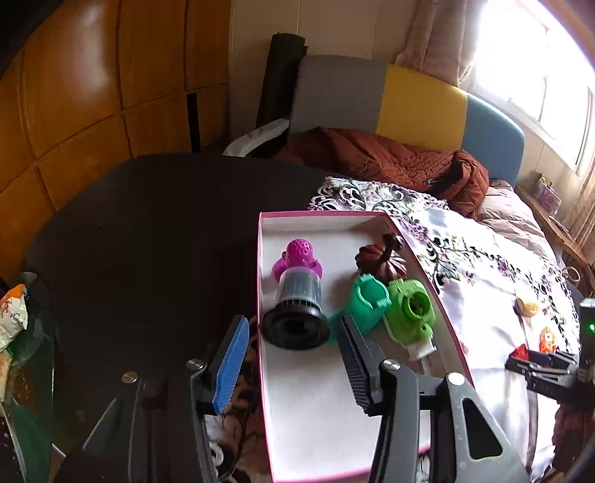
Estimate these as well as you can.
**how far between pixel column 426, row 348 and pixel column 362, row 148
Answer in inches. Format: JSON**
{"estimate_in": 26.3}

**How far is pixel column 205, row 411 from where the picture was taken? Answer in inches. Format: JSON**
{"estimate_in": 2.4}

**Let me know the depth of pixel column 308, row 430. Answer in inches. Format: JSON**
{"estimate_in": 5.9}

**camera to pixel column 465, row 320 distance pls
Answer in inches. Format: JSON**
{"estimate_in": 9.0}

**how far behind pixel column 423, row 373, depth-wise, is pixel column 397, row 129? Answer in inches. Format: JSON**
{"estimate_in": 22.7}

